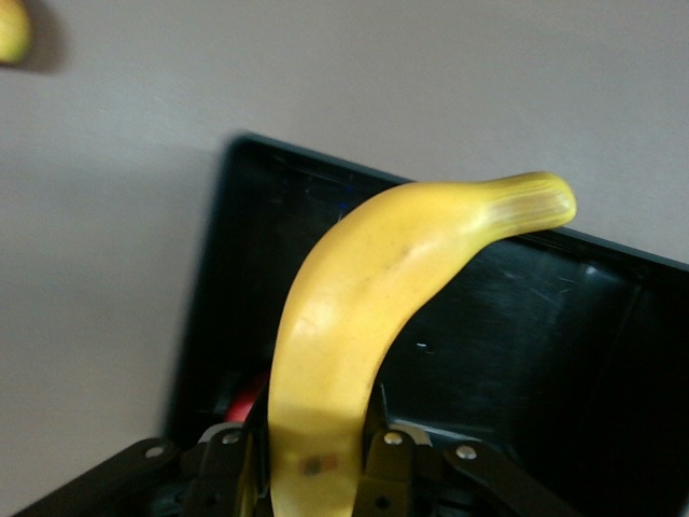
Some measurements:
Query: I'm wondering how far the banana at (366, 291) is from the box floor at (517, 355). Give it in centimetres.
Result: 26.4
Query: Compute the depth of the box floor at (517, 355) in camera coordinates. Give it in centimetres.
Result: 33.6
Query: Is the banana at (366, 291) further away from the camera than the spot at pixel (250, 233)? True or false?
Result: False
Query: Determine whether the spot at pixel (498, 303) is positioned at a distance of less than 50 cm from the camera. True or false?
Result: True
